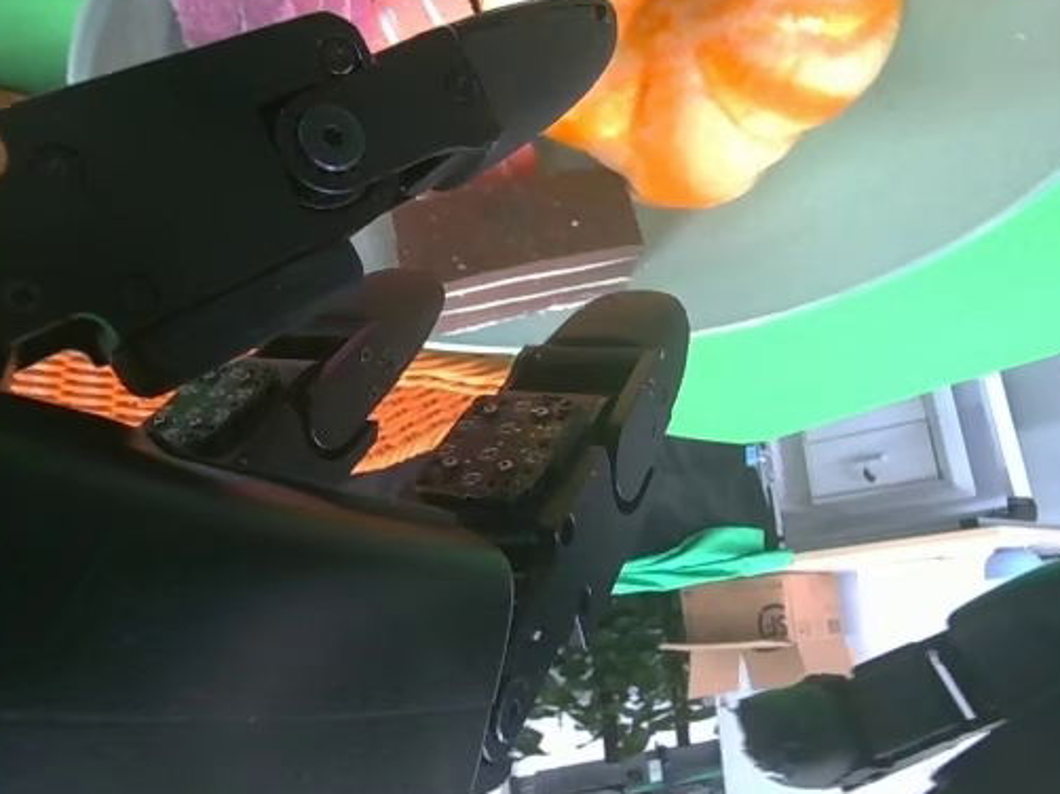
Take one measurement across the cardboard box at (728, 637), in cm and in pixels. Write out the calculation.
Actual span ≈ 54.2 cm
Edges: (666, 649), (841, 618)
Apparent span = √((841 − 666)² + (649 − 618)²) = 178 px
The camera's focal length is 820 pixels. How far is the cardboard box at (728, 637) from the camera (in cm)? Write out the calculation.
Distance from the camera = focal length × actual span / apparent span = 820 × 54.2 / 178 = 249.7 cm
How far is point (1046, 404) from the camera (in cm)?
229.5
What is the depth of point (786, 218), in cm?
24.4
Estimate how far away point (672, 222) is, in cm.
25.7
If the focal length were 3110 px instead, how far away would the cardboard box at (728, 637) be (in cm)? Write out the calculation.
Distance from the camera = focal length × actual span / apparent span = 3110 × 54.2 / 178 = 947.0 cm
